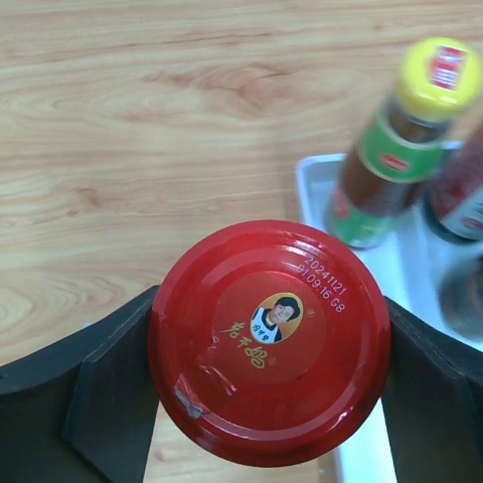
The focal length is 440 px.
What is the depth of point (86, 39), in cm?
40.2
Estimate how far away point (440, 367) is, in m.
0.087
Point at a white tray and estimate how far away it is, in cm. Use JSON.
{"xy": [408, 264], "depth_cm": 34.2}
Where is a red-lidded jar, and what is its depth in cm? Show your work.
Location: (269, 327)
Edges: (149, 343), (389, 343)
Span in the image = 389 − 149 = 240 px
Physical span ≈ 6.4 cm
Distance from the camera = focal length × physical span ÷ span in the image = 440 × 6.4 ÷ 240 = 11.7 cm
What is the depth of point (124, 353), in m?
0.103
